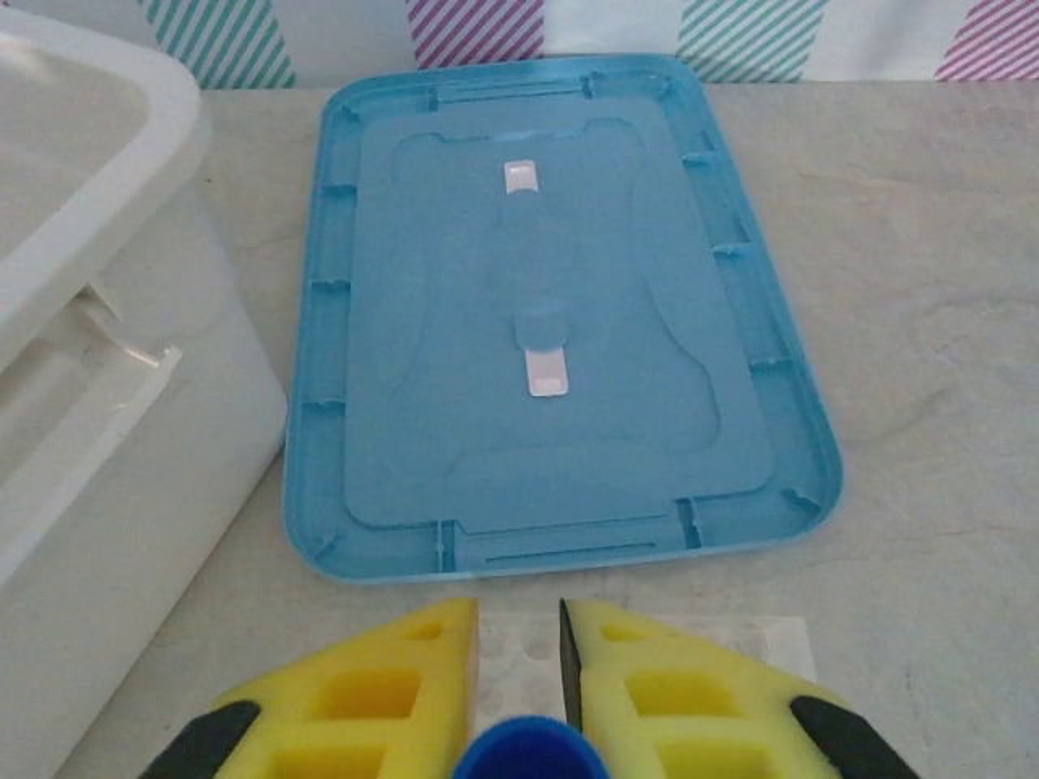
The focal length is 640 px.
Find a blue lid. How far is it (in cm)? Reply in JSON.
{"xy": [554, 374], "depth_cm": 31.3}
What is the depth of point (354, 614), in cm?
26.6
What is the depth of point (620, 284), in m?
0.341
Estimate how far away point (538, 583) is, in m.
0.270
